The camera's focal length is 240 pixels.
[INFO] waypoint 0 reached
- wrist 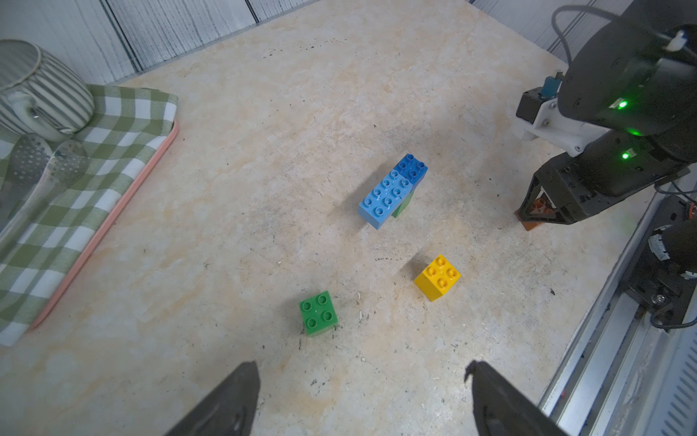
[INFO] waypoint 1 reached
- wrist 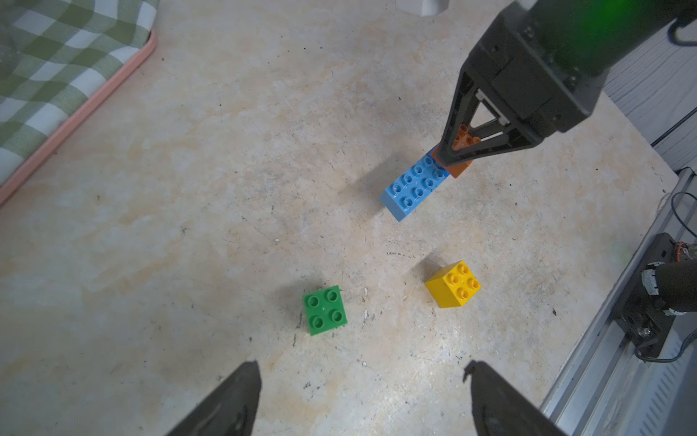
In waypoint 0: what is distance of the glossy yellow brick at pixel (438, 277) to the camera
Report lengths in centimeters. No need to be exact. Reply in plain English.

The depth is 26 centimetres.

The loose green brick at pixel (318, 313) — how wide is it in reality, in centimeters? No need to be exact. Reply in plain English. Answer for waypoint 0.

Roughly 3 centimetres.

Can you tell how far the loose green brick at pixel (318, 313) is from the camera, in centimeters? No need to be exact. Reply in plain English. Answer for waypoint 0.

About 24 centimetres.

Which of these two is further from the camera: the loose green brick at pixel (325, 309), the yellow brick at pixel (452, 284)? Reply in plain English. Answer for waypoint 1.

It would be the yellow brick.

